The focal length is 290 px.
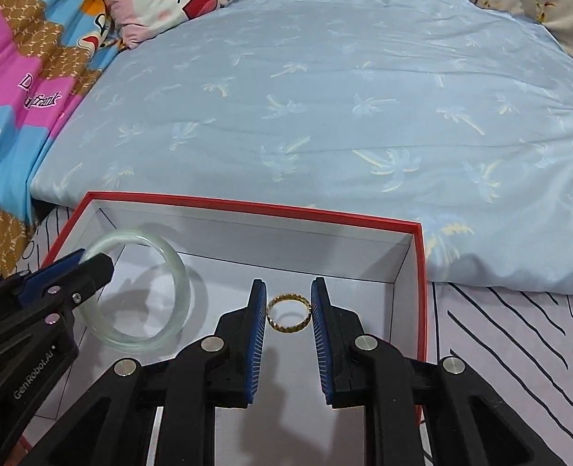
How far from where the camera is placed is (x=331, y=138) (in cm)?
22.2

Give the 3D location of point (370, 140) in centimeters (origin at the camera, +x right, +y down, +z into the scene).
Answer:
(6.7, -7.3, 21.5)

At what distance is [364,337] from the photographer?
0.08 m

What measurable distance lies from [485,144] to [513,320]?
5.89 inches

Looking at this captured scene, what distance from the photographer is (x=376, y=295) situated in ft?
0.58

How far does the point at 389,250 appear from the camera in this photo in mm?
152

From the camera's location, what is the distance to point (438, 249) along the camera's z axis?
6.06 inches

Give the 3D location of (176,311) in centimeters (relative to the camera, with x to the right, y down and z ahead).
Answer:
(-6.9, 5.0, 16.8)

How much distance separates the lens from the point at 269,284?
0.634 feet

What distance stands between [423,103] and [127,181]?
0.29 meters

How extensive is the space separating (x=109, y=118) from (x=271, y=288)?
1.025 feet

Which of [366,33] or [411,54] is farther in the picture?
[366,33]

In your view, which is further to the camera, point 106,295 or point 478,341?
point 106,295

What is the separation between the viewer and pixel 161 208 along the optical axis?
6.84 inches

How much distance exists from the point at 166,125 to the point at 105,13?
57.6 cm

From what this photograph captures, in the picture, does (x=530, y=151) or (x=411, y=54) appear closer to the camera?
(x=530, y=151)

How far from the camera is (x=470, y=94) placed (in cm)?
25.0

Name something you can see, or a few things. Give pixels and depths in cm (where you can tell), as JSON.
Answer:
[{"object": "small gold ring", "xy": [288, 313]}, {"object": "bangle", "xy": [176, 278]}, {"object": "box", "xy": [419, 287], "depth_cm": 11.4}, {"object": "line-patterned sheet", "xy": [530, 371]}]
